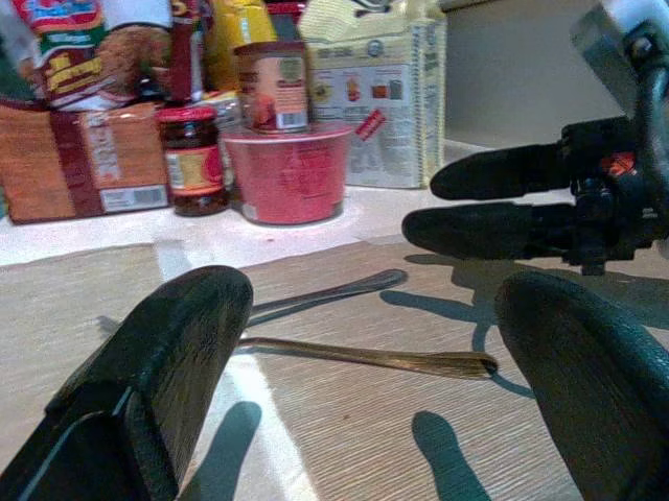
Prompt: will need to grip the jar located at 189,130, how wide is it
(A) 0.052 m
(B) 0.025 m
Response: A

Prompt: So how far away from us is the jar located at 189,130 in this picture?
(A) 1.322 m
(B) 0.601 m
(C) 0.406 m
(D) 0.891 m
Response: C

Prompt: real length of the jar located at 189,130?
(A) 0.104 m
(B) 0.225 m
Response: A

